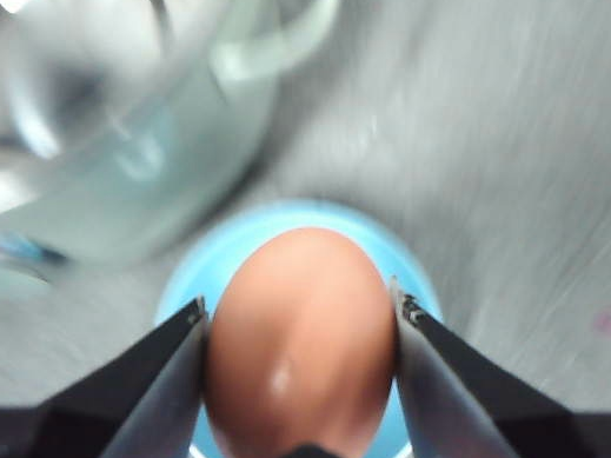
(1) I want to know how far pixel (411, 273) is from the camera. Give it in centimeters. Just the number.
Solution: 23.2
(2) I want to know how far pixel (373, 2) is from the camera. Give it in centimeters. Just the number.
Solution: 31.6
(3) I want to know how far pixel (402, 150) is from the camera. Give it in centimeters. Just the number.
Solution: 29.7
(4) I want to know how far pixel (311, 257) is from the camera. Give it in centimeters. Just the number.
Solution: 11.7
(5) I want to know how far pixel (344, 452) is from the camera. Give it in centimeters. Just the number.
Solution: 10.2
